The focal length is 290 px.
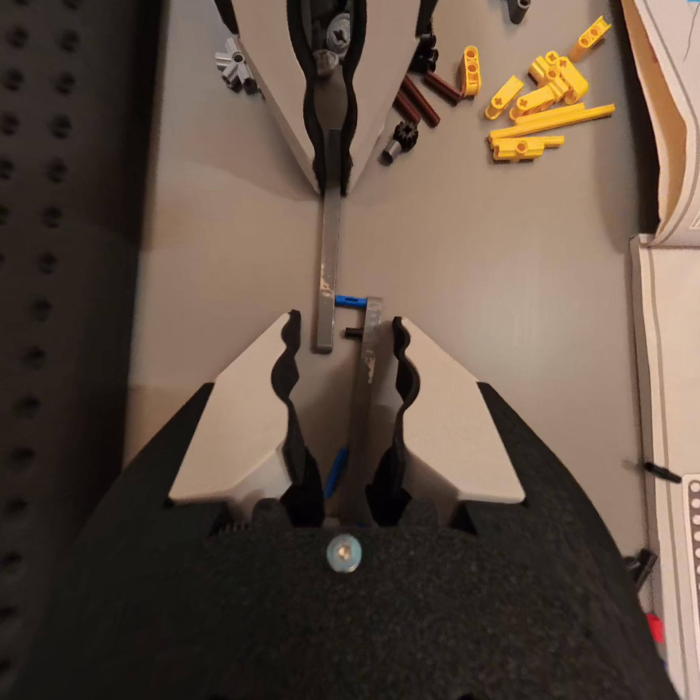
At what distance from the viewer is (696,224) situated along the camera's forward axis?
14.4 cm

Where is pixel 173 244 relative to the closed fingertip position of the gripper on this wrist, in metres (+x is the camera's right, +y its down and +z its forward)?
(-0.092, -0.041, 0.003)

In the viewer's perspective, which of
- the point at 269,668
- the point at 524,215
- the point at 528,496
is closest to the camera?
the point at 269,668

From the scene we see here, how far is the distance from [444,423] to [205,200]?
6.43 inches

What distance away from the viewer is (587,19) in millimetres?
169

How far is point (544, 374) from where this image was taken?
0.512ft

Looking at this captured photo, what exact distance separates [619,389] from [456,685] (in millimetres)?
177

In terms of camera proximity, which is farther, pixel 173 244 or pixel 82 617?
pixel 173 244

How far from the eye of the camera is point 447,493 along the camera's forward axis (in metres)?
0.064

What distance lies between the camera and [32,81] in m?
0.138

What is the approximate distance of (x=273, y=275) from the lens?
6.13 inches

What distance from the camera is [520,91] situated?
6.51 inches

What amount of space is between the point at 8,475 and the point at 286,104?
0.640ft

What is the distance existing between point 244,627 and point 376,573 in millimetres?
20

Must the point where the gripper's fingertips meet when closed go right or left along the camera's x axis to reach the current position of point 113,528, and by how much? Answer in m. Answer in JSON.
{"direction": "left", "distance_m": 0.044}

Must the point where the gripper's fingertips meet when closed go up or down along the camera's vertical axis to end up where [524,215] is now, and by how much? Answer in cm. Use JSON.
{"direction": "up", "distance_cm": 5.9}

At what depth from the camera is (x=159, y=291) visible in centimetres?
15.3

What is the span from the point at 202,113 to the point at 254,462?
0.189m

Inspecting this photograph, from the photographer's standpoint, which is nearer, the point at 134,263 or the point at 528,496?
the point at 528,496

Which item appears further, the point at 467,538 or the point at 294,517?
the point at 294,517

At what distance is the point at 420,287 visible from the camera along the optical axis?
0.517 feet

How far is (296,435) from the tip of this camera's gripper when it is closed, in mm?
82

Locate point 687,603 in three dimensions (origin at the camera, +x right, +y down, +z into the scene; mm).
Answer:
(168, 126, 147)

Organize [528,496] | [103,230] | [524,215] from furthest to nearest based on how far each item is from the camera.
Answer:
[524,215] > [103,230] > [528,496]

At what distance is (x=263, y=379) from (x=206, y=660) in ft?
0.208

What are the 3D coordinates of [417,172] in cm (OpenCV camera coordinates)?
(3.7, -9.7, 16.1)

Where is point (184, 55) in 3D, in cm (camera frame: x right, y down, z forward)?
(-9.1, -16.2, 16.1)
